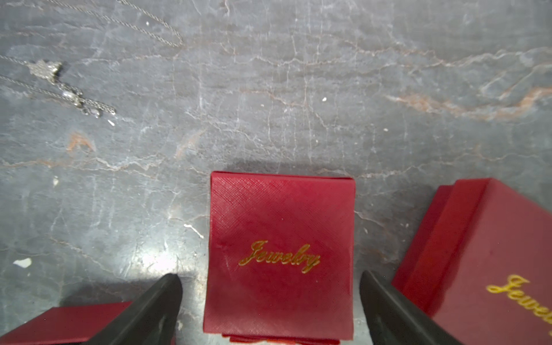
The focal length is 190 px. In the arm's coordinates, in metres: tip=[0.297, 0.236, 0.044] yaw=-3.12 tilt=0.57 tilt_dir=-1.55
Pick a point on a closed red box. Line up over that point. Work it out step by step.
Closed red box: pixel (280, 233)
Going straight down, the gripper lands at: (271, 273)
Error right in the image ≈ 0.004 m
Error up in the image ≈ 0.020 m
Image right, in the arm's axes = (cos(yaw), sin(yaw)) = (cos(-3.12), sin(-3.12)) = (-1.000, -0.022)
Image up, in the arm's axes = (-sin(yaw), cos(yaw)) = (0.022, -1.000)
Move = error right * image right + error up * image up = 0.004 * (-1.000, -0.022) + 0.020 * (0.022, -1.000) = (-0.004, -0.020) m
Target = tip + move = (0.297, 0.236) + (-0.004, -0.020) = (0.293, 0.216) m
Length of the move = sqrt((-0.004)^2 + (-0.020)^2) = 0.02040 m
Lined up to begin with (within 0.02 m)? 0.02040 >= 0.02, so no
